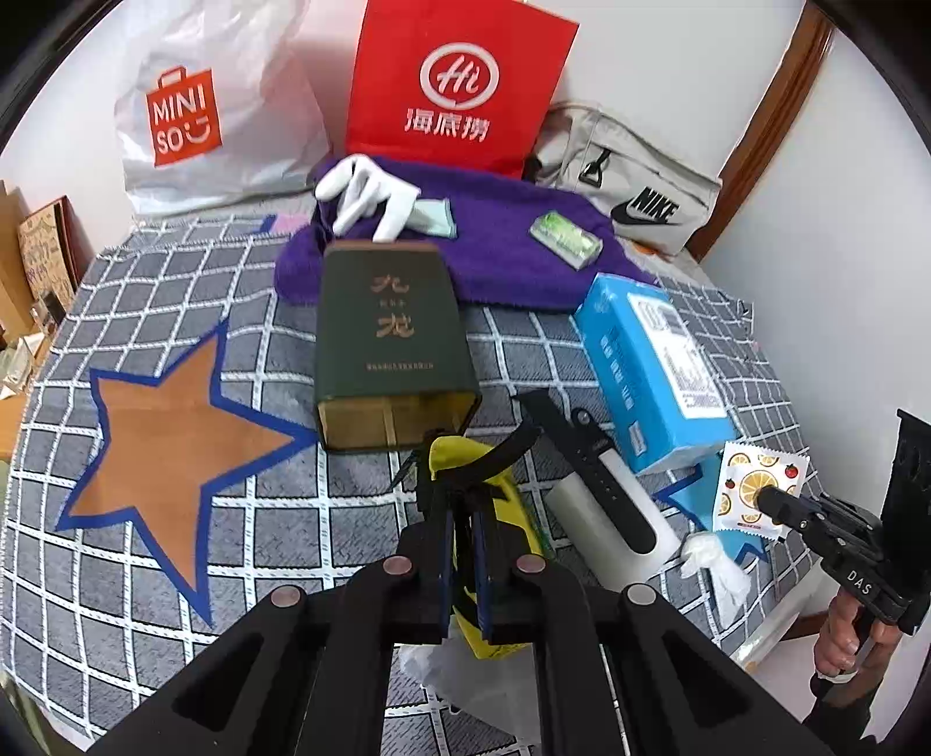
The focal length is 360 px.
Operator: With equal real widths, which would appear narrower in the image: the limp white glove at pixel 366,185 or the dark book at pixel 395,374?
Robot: The limp white glove.
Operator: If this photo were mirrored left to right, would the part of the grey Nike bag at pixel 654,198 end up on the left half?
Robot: Yes.
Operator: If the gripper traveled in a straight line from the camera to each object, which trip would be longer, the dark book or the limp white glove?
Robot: The limp white glove.
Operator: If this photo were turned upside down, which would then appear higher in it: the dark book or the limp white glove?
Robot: The dark book.
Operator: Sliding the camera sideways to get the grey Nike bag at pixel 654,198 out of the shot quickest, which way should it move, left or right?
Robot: Left.
